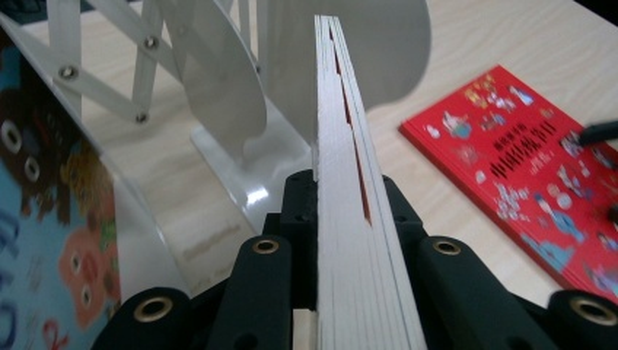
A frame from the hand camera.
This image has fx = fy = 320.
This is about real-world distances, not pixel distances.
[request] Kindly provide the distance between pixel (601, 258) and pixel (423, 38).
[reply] 25.1 centimeters
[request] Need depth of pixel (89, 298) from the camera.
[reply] 16.1 centimeters
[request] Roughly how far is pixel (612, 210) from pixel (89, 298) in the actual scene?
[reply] 40.0 centimeters
